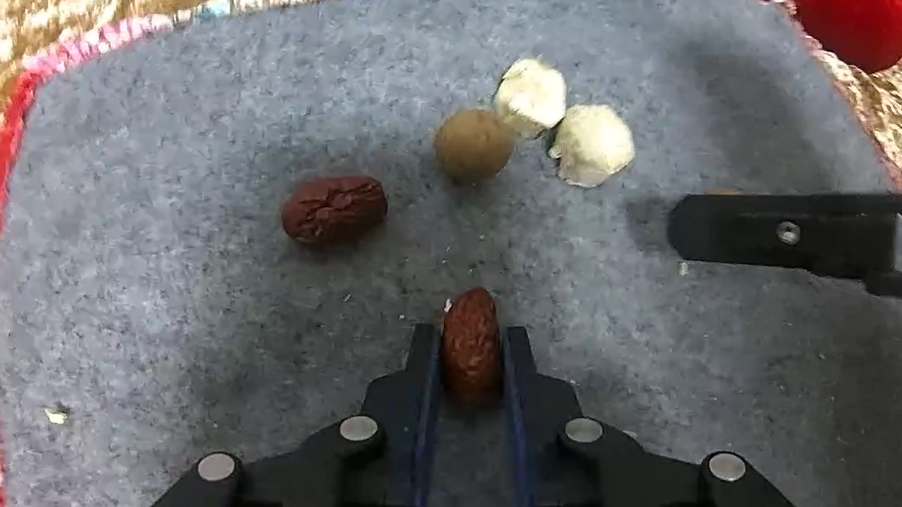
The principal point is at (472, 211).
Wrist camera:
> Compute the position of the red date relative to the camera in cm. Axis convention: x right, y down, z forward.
(-0.1, 3.2, 11.1)
